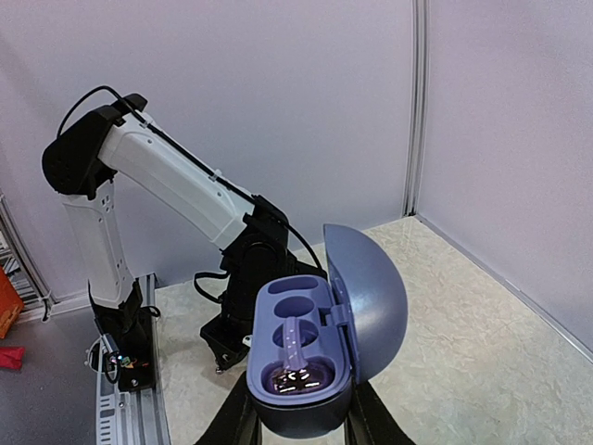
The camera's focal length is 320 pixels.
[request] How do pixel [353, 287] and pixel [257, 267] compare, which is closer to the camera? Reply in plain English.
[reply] Should be pixel [353, 287].
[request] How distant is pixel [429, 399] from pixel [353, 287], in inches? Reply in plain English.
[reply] My estimate is 18.0 inches.
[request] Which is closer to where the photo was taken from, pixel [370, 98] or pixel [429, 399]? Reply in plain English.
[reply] Pixel [429, 399], I think.
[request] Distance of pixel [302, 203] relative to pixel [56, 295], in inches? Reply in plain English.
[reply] Roughly 26.6 inches in a straight line.
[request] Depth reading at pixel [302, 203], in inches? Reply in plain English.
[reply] The depth is 30.4 inches.
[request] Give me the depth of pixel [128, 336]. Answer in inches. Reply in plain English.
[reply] The depth is 18.0 inches.
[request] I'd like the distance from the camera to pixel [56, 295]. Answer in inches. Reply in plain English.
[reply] I'd estimate 24.2 inches.
